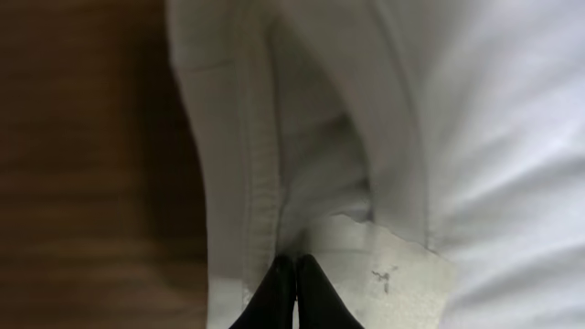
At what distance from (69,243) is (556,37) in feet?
0.512

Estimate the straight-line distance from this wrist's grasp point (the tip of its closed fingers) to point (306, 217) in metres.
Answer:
0.018

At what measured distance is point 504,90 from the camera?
0.084m

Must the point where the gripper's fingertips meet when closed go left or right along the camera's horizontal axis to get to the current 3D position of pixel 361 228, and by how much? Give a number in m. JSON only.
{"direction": "right", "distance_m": 0.022}

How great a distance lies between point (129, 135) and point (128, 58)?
22 mm

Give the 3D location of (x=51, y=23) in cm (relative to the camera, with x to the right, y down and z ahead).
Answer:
(-6.5, -3.8, 7.9)

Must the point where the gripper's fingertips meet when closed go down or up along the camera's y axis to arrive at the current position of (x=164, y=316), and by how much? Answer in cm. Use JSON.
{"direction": "down", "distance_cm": 1.8}

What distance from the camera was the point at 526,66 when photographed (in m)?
0.082

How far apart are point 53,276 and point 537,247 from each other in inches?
6.24

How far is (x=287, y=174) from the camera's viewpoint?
0.292 ft

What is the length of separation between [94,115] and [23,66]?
2.2 cm

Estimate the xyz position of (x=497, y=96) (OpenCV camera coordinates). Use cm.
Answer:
(5.8, -2.0, 8.4)

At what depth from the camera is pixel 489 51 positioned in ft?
0.266

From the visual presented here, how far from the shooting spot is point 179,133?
0.086 m

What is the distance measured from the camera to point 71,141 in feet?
0.282

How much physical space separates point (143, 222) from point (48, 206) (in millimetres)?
29

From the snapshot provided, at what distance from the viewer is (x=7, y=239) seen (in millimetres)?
92

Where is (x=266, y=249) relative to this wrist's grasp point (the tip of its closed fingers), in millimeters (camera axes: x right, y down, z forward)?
(-8, -7, -1)

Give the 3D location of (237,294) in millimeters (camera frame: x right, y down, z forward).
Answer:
(-19, 43, 98)

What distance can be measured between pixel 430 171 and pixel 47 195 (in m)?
0.116

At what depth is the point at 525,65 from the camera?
0.270 feet

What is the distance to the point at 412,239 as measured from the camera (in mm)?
94
